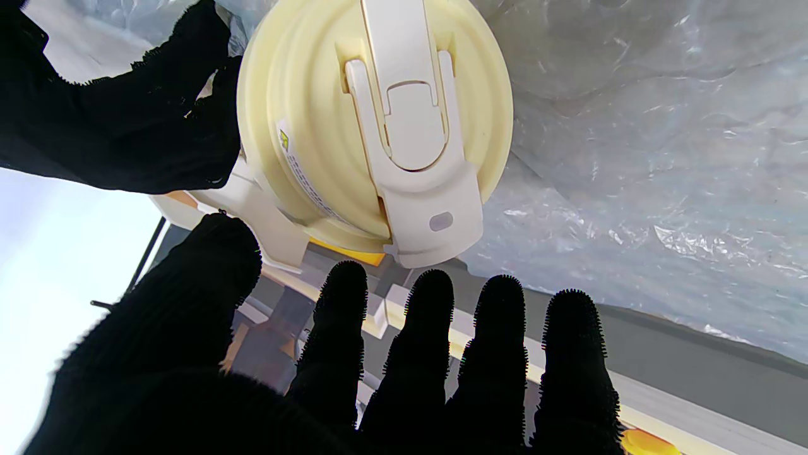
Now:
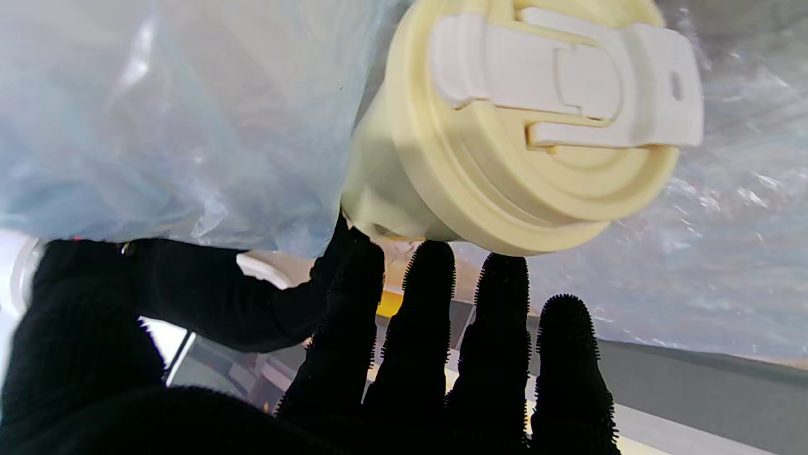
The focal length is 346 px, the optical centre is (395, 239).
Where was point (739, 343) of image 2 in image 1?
[618, 298]
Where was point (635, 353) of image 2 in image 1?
[545, 298]
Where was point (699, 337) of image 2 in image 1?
[591, 292]
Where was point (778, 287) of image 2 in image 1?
[639, 270]
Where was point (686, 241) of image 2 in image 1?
[578, 235]
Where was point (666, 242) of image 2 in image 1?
[566, 233]
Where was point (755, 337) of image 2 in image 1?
[627, 296]
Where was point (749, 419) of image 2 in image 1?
[614, 352]
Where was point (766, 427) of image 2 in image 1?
[624, 358]
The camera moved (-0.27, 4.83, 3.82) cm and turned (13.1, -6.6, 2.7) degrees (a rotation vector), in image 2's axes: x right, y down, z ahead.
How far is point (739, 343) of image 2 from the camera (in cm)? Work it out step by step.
Match in image 1: (618, 298)
Lens distortion: small
Without the rotation = (618, 298) rotated by (-13.1, 6.6, -2.7) degrees = (703, 380)
Disparity in y = 380 − 343 = 37 px
Pixels from centre = 380 − 239 = 141 px
Depth = (focal length × move down − pixels from centre × move ahead) ÷ disparity = (346 × 4.83 − 141 × 3.82) ÷ 37 = (1671.18 − 538.62) ÷ 37 = 1132.56 ÷ 37 = 30.6 cm
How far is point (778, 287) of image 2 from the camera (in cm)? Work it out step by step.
Match in image 1: (639, 270)
Lens distortion: too large to triangulate
Estimated depth ≈ 21.8 cm
